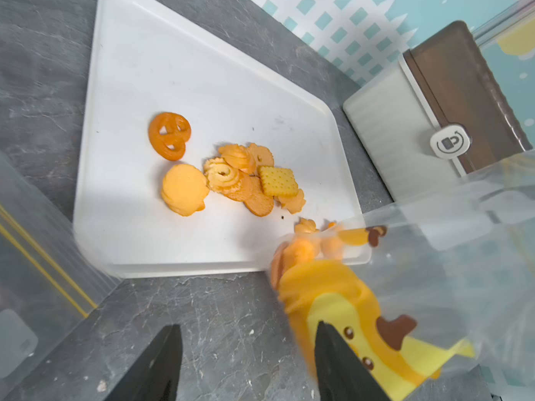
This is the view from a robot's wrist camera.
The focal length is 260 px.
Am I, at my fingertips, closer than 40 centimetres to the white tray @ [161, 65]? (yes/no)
Yes
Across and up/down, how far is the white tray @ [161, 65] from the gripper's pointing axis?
Left: 8.5 centimetres, up: 7.9 centimetres
